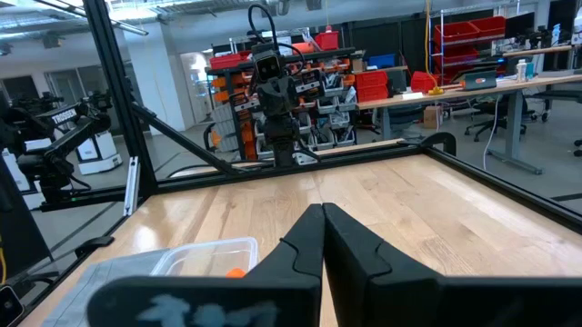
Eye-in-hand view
more remote of the surface at 509,247 and the surface at 190,25: the surface at 190,25
distance the surface at 441,232 to the surface at 190,25: 17.4 ft
the surface at 31,253 or the surface at 140,31 nearer camera: the surface at 31,253
the surface at 360,56 minus the surface at 441,232 depth: 6.7 ft
camera depth of the surface at 34,46: 14.0 ft
d(the surface at 31,253, the surface at 140,31): 12.3 ft
range the surface at 509,247 to the surface at 360,56: 7.7 ft
